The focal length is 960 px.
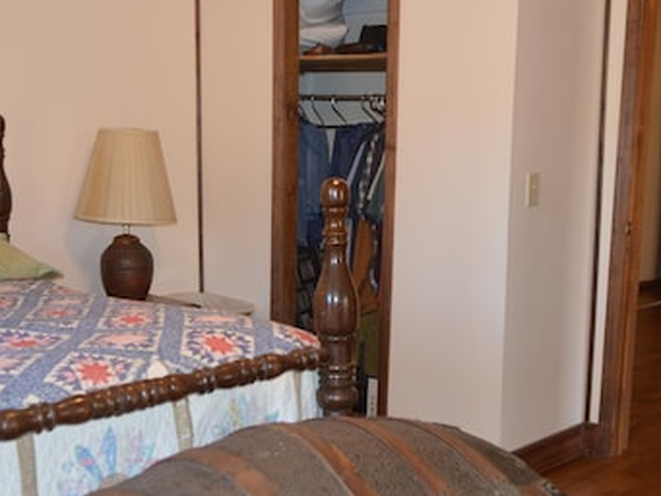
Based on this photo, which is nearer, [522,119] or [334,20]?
[522,119]

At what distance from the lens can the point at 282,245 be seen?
4.31m

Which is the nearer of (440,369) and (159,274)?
(440,369)

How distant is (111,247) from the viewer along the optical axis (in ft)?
12.9

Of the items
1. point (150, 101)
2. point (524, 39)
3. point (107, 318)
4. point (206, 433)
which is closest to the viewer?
point (206, 433)

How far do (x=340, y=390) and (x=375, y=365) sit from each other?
205 centimetres

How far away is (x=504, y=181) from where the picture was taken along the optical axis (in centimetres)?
352

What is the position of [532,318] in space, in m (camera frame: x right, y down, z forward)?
(0.77, 0.27, 3.72)

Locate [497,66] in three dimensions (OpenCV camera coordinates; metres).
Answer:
(0.59, -0.65, 3.51)

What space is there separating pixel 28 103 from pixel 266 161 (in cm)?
106

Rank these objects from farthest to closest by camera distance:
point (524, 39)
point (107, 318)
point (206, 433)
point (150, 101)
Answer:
point (150, 101), point (524, 39), point (107, 318), point (206, 433)

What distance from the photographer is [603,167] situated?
3.97 m

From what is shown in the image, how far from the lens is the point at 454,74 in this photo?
3.63 meters

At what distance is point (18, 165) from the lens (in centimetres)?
389

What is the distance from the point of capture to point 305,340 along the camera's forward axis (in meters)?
2.43

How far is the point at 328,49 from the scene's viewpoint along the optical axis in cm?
459

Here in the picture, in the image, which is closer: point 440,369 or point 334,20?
point 440,369

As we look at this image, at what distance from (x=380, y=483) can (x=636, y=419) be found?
11.0 feet

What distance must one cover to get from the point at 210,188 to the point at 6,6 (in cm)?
124

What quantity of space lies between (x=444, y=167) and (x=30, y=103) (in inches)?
67.3

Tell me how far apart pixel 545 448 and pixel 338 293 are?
1.85m

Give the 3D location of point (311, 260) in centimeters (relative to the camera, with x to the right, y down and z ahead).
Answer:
(-10, 6, 475)

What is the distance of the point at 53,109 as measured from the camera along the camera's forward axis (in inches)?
157
